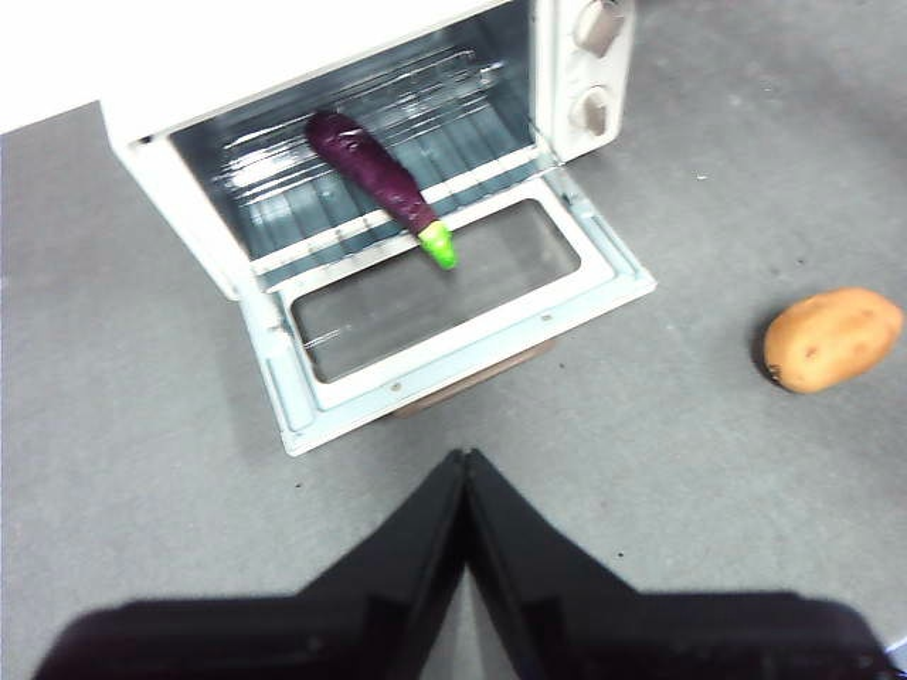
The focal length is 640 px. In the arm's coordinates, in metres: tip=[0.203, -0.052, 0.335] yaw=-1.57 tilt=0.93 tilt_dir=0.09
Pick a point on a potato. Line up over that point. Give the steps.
Potato: pixel (832, 337)
Spot straight below the gripper: (531, 671)
Offset right in the picture ≈ 0.212 m
Offset up in the picture ≈ 0.192 m
Picture right, in the arm's axes = (cos(yaw), sin(yaw)) = (cos(-1.57), sin(-1.57)) = (0.001, -1.000)
Picture up, in the arm's axes = (-sin(yaw), cos(yaw)) = (1.000, 0.001)
Move = offset right * picture right + offset up * picture up = 0.212 * (0.001, -1.000) + 0.192 * (1.000, 0.001) = (0.192, -0.212) m
Goal = tip + move = (0.203, -0.052) + (0.192, -0.212) = (0.395, -0.264) m
Length of the move = sqrt(0.192^2 + (-0.212)^2) = 0.286 m
Already lined up (within 0.02 m)? 0.286 >= 0.02, so no
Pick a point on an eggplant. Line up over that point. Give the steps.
Eggplant: pixel (376, 179)
Spot straight below the gripper: (531, 671)
Offset right in the picture ≈ -0.090 m
Offset up in the picture ≈ 0.304 m
Picture right, in the arm's axes = (cos(yaw), sin(yaw)) = (cos(-1.57), sin(-1.57)) = (0.001, -1.000)
Picture up, in the arm's axes = (-sin(yaw), cos(yaw)) = (1.000, 0.001)
Move = offset right * picture right + offset up * picture up = -0.090 * (0.001, -1.000) + 0.304 * (1.000, 0.001) = (0.304, 0.090) m
Goal = tip + move = (0.203, -0.052) + (0.304, 0.090) = (0.507, 0.038) m
Length of the move = sqrt(0.304^2 + 0.090^2) = 0.317 m
Already lined up (within 0.02 m)? 0.317 >= 0.02, so no
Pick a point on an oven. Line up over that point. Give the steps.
Oven: pixel (594, 57)
Spot straight below the gripper: (531, 671)
Offset right in the picture ≈ 0.073 m
Offset up in the picture ≈ 0.393 m
Picture right, in the arm's axes = (cos(yaw), sin(yaw)) = (cos(-1.57), sin(-1.57)) = (0.001, -1.000)
Picture up, in the arm's axes = (-sin(yaw), cos(yaw)) = (1.000, 0.001)
Move = offset right * picture right + offset up * picture up = 0.073 * (0.001, -1.000) + 0.393 * (1.000, 0.001) = (0.393, -0.073) m
Goal = tip + move = (0.203, -0.052) + (0.393, -0.073) = (0.596, -0.125) m
Length of the move = sqrt(0.393^2 + (-0.073)^2) = 0.400 m
Already lined up (within 0.02 m)? 0.400 >= 0.02, so no
